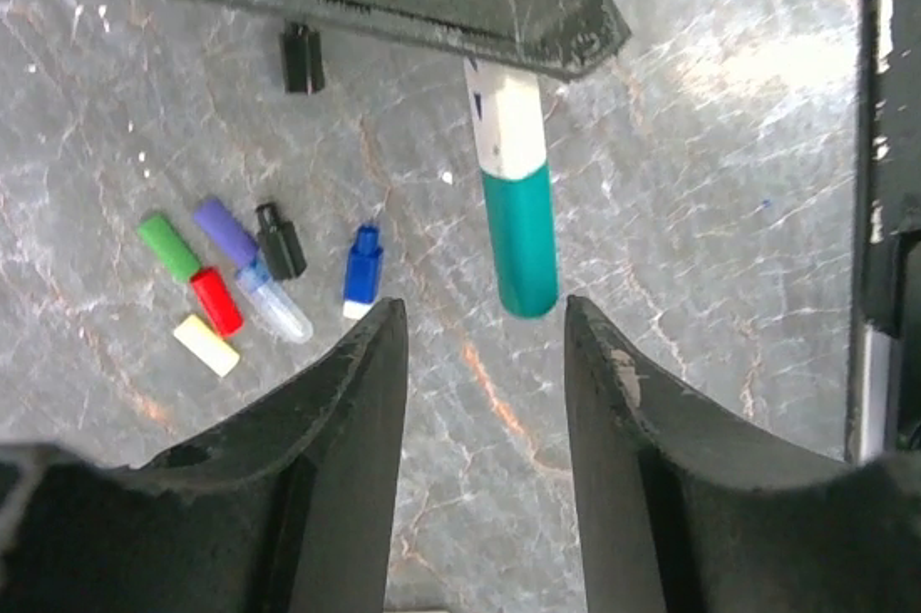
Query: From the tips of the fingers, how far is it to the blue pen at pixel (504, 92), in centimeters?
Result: 4.9
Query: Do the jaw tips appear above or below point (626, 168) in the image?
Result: Below.
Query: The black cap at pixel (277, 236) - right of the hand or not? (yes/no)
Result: No.
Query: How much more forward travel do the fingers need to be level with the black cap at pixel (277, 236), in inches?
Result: 4.3
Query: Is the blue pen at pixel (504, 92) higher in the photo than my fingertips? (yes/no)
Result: Yes.
